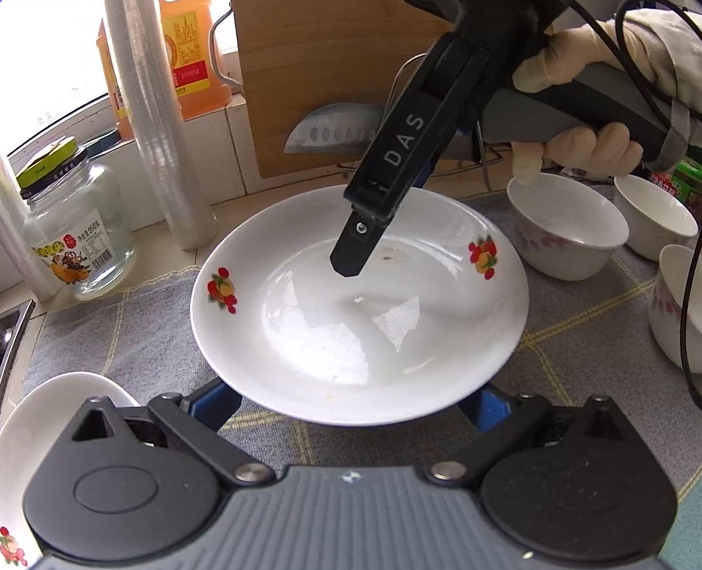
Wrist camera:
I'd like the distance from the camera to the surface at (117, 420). 7.2 centimeters.
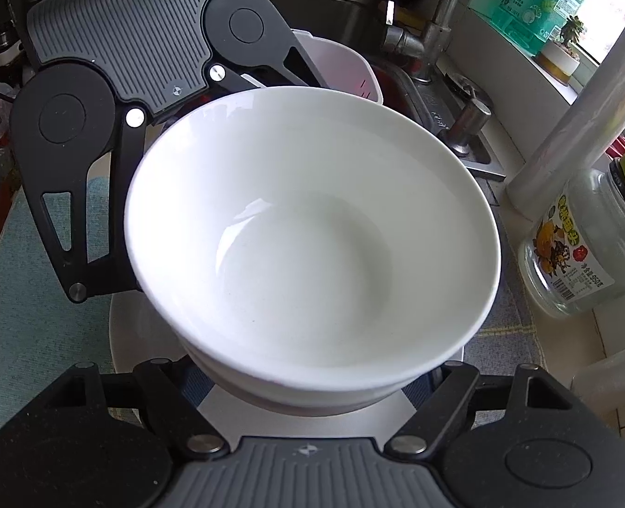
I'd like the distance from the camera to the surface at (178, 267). 9.4 centimeters.
